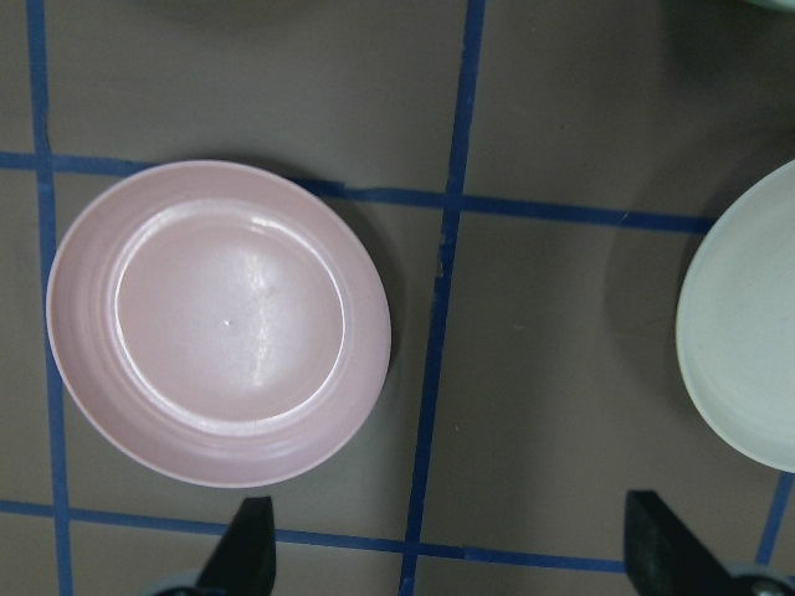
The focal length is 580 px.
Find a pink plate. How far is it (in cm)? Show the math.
Position in the image: (219, 316)
Edges: (47, 324), (388, 324)
Size in the image = 388 - 47 = 341 px
Physical size: about 20.2 cm
Depth = focal length * physical size / size in the image = 580 * 20.2 / 341 = 34.4 cm
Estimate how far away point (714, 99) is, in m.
0.323
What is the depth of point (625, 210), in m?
0.340
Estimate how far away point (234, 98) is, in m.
0.328
